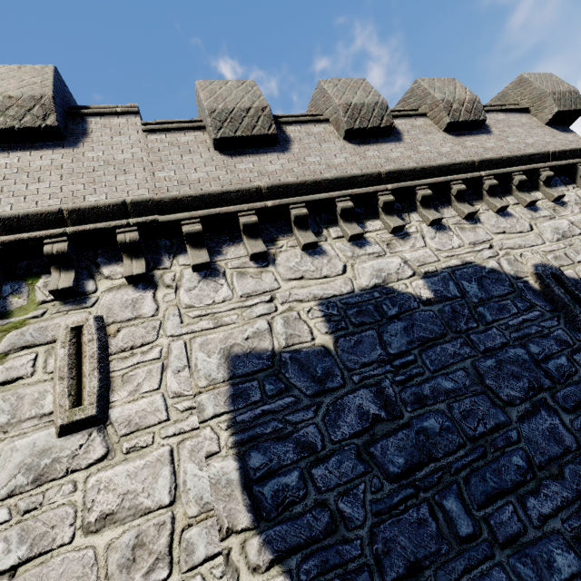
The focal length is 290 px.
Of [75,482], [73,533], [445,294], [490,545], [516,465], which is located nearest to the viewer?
[73,533]

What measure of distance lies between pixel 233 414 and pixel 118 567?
70.0 inches

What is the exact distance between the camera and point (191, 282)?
4832mm

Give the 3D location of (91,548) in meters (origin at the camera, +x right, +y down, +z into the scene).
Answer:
(-2.05, 2.65, 2.98)

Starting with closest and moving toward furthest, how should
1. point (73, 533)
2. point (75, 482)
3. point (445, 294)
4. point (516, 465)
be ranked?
1. point (73, 533)
2. point (75, 482)
3. point (516, 465)
4. point (445, 294)

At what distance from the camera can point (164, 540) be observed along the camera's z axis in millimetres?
3090

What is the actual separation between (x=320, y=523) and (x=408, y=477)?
4.10ft

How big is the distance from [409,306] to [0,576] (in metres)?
6.00

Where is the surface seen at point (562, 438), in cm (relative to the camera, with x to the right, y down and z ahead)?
(401, 217, 428)

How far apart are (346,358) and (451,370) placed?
5.64 ft

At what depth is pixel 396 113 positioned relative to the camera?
7.71m

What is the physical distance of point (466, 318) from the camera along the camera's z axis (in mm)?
5199

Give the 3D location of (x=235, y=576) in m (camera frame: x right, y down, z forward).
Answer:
(-0.58, 2.99, 3.04)

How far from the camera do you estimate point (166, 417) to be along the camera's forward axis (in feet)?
12.2

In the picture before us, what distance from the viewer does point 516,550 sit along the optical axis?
348 centimetres

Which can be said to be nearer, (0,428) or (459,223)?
(0,428)

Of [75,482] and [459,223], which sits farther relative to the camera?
[459,223]

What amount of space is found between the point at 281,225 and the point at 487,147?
6.09 m

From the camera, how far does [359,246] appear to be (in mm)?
5781

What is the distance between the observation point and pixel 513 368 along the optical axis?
479cm

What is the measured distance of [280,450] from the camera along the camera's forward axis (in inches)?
146

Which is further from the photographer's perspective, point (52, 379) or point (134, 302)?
point (134, 302)

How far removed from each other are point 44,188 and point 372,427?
6344mm
